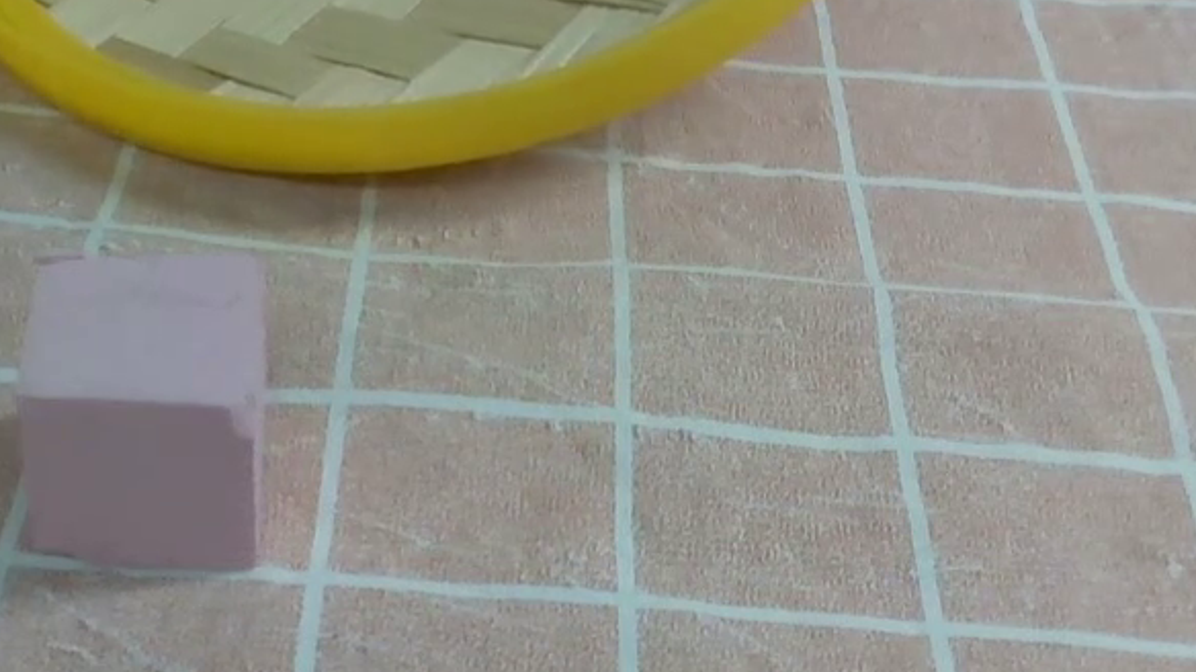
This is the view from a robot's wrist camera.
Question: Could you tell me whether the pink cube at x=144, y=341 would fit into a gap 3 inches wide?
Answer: Yes.

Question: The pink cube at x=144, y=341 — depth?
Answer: 10.7 inches.

